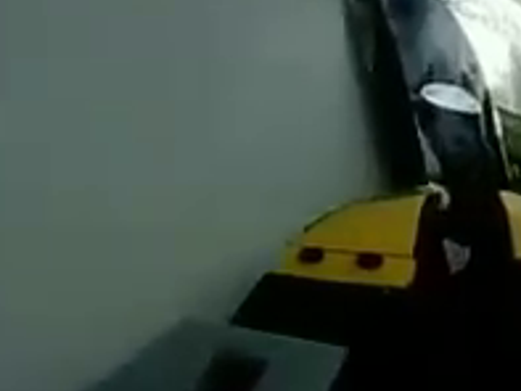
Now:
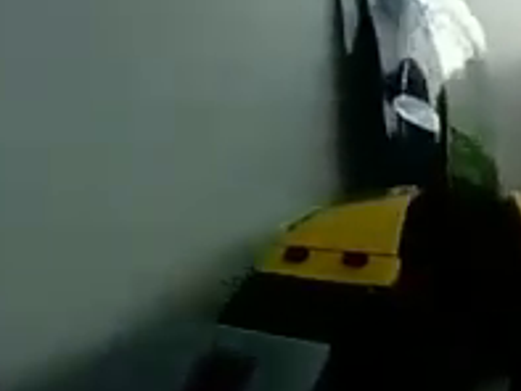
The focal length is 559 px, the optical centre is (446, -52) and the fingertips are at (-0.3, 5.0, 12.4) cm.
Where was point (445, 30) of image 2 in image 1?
[477, 18]
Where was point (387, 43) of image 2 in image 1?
[409, 40]
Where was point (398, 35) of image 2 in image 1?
[422, 31]
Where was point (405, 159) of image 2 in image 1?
[448, 145]
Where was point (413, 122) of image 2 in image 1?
[448, 107]
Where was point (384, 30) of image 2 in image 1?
[403, 29]
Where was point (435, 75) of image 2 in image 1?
[467, 61]
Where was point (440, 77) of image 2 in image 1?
[474, 62]
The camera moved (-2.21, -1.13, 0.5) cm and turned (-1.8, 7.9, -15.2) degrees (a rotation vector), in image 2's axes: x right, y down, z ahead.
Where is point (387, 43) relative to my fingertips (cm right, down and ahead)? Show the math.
Match in image 1: (409, 40)
Lens distortion: small
Corrected for the turn = (409, 40) rotated by (1.8, -7.9, 15.2) degrees = (310, 1)
Shift in x = 310 − 387 = -77 px
Pixels from centre = 310 − 446 = -136 px
Depth = (focal length × move right − pixels from centre × move ahead) ÷ shift = (559 × (-2.21) − (-136) × 0.5) ÷ (-77) = (-1235.39 − (-68)) ÷ (-77) = -1167.39 ÷ (-77) = 15.2 cm
Right of the camera = (x − centre x) × depth ÷ focal length = (387 − 446) × 15.2 ÷ 559 = -1.6 cm
Down from the camera = (y − centre y) × depth ÷ focal length = (43 − (-52)) × 15.2 ÷ 559 = 2.6 cm
Offset = (right, down, depth) − fingertips = (-1.6, 2.6, 15.2) − (-0.3, 5.0, 12.4) = (-1.3, -2.4, 2.8) cm
Would the fingertips close on that exact spot? no
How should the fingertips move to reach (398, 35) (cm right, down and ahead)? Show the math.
Match in image 1: (422, 31)
Lens distortion: small
Corrected for the turn = (422, 31) rotated by (1.8, -7.9, 15.2) degrees = (326, -5)
Shift in x = 326 − 398 = -72 px
Pixels from centre = 326 − 446 = -120 px
Depth = (focal length × move right − pixels from centre × move ahead) ÷ shift = (559 × (-2.21) − (-120) × 0.5) ÷ (-72) = (-1235.39 − (-60)) ÷ (-72) = -1175.39 ÷ (-72) = 16.3 cm
Right of the camera = (x − centre x) × depth ÷ focal length = (398 − 446) × 16.3 ÷ 559 = -1.4 cm
Down from the camera = (y − centre y) × depth ÷ focal length = (35 − (-52)) × 16.3 ÷ 559 = 2.5 cm
Offset = (right, down, depth) − fingertips = (-1.4, 2.5, 16.3) − (-0.3, 5.0, 12.4) = (-1.1, -2.5, 3.9) cm
Would the fingertips close on that exact spot? no
